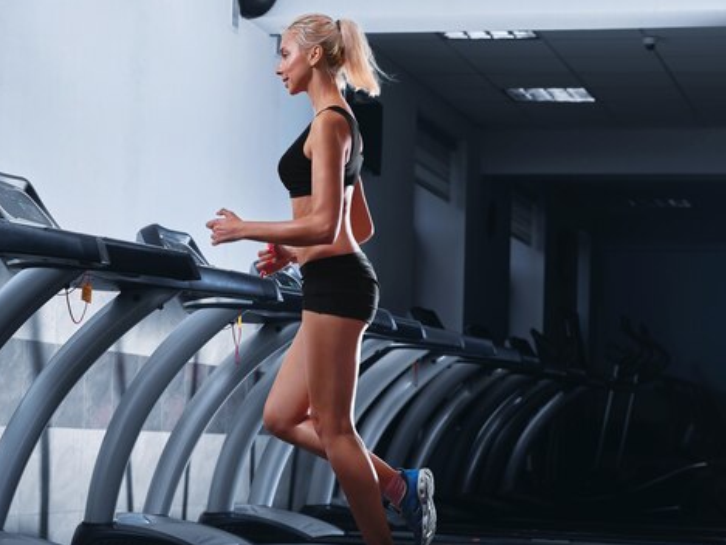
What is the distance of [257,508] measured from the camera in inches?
242

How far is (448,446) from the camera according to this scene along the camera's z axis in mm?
10542

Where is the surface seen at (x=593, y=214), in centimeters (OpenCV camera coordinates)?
(235, -59, 1652)

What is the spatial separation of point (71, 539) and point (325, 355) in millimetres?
2082

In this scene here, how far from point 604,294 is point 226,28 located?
422 inches

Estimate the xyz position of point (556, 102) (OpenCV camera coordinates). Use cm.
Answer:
(132, -115, 1106)

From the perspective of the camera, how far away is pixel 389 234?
9.71 metres

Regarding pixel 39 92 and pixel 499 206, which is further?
pixel 499 206

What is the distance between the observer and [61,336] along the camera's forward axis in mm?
5516

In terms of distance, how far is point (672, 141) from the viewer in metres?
11.9

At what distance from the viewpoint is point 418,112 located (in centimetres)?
1046

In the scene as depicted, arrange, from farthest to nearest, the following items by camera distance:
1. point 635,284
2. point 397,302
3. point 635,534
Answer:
point 635,284 > point 397,302 > point 635,534

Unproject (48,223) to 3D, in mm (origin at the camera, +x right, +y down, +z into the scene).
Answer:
(-865, -134, 4433)

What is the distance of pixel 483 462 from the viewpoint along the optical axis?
1013cm

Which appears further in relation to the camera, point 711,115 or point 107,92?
point 711,115

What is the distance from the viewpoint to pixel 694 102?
10937mm

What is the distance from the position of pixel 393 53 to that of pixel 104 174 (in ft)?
12.8

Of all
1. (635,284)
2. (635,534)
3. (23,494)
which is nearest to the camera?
(23,494)

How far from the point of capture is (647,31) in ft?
29.1

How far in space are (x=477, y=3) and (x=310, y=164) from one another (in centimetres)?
403

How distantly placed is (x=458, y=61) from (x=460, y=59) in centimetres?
5

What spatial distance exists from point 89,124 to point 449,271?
5789 mm
